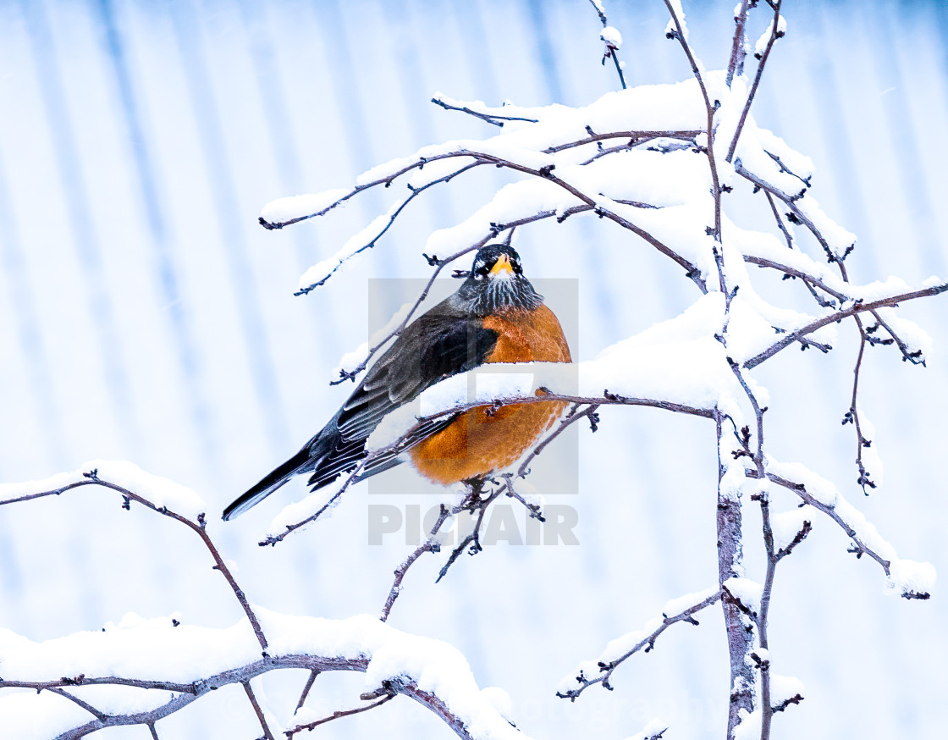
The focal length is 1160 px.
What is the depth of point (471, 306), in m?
0.712
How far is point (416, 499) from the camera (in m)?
0.685
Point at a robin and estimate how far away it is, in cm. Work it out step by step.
Location: (428, 361)
Endpoints: (223, 518), (545, 307)
Size in the image = √((545 - 223)² + (518 - 307)²) = 385 px
Real size ≈ 22.5 cm
Distance from the camera = focal length × real size / size in the image = 1160 × 22.5 / 385 = 67.8 cm
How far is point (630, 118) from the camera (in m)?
0.521
